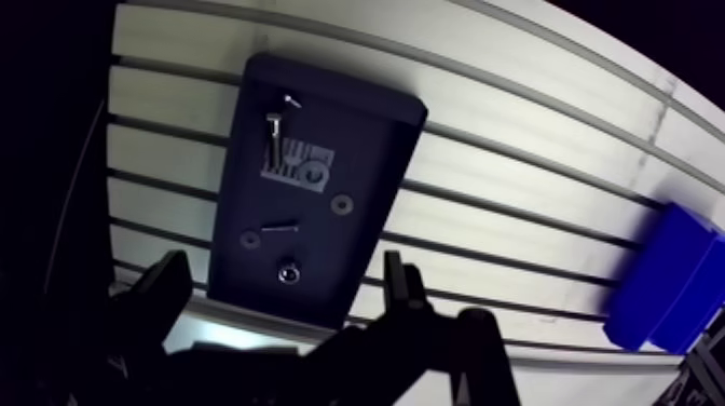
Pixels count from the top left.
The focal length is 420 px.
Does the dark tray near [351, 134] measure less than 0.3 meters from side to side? Yes.
